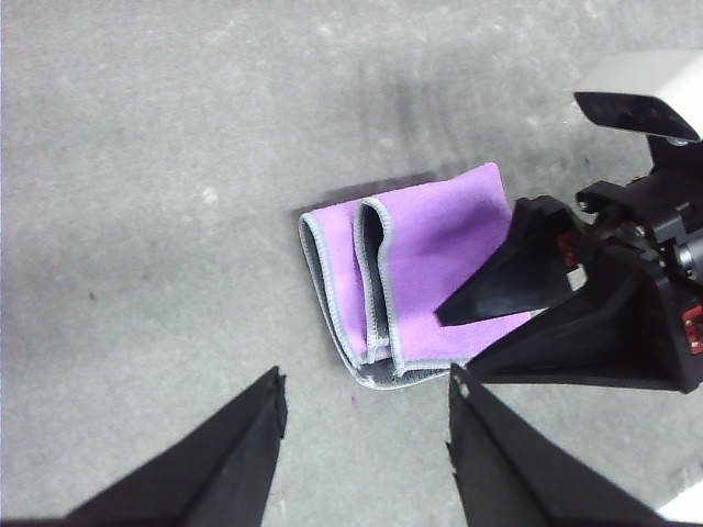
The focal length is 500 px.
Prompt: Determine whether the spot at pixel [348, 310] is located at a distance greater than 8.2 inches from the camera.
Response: Yes

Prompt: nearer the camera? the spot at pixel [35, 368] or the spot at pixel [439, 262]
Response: The spot at pixel [35, 368]

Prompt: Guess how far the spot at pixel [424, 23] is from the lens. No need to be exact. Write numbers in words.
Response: Fifteen inches

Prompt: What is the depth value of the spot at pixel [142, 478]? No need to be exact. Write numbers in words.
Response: Three inches

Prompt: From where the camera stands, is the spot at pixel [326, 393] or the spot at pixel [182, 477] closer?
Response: The spot at pixel [182, 477]

